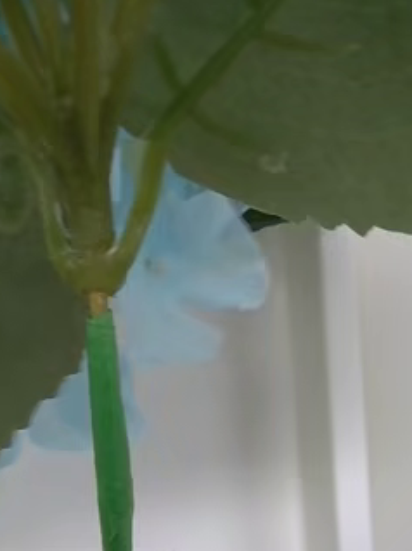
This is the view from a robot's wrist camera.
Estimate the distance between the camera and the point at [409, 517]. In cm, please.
28 centimeters
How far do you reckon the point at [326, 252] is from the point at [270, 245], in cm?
3 centimeters
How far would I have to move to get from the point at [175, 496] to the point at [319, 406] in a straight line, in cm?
7 centimeters
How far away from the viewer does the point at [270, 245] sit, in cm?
27 centimeters
